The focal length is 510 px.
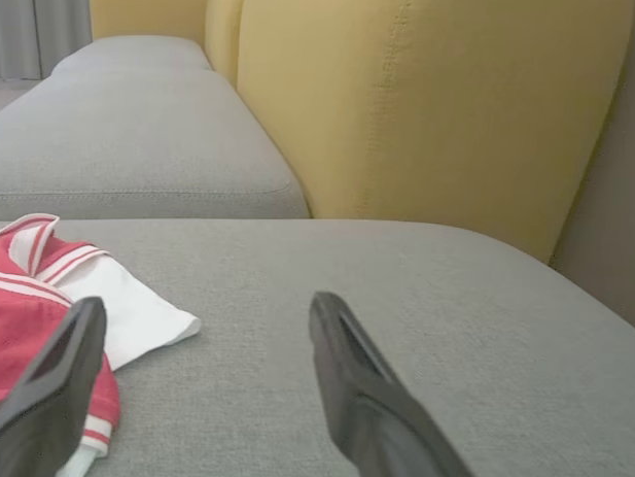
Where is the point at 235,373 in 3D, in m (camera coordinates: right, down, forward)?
(-0.045, 0.075, 0.275)

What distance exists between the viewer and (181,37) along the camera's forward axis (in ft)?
8.876

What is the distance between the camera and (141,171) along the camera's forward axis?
0.674m

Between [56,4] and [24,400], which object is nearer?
[24,400]

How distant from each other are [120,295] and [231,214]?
38.8 cm

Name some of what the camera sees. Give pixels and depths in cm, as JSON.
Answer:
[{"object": "yellow backrest", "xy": [428, 64], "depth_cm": 60.9}]

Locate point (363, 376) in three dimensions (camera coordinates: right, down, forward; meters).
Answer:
(0.007, 0.023, 0.086)

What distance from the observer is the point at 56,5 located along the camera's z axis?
3.245 meters

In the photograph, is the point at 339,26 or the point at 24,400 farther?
the point at 339,26

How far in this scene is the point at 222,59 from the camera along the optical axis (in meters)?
1.782

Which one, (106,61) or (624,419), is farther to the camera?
(106,61)

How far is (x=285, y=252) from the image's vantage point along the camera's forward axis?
1.409ft

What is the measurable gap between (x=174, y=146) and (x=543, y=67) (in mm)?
475

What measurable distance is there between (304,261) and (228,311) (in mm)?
105

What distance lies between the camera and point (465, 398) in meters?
0.296

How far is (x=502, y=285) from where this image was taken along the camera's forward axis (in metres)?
0.442

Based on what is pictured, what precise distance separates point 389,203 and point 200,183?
9.79 inches

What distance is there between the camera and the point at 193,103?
103.0 centimetres
